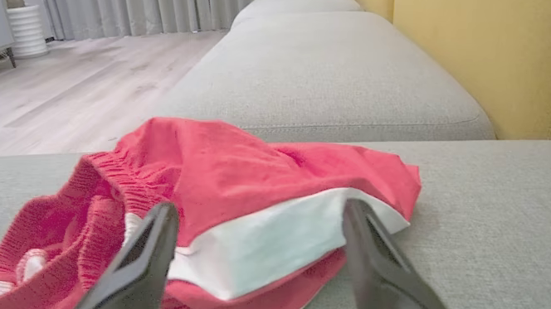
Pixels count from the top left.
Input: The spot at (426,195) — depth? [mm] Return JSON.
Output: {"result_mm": 325}
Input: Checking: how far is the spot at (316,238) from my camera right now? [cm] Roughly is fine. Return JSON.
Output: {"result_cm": 20}
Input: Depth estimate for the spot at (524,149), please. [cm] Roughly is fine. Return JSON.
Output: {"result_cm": 41}
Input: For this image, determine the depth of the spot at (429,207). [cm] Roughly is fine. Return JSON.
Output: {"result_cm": 31}
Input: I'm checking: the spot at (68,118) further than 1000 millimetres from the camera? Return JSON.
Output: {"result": true}
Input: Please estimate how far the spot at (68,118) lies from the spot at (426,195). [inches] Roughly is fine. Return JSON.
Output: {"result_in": 69}
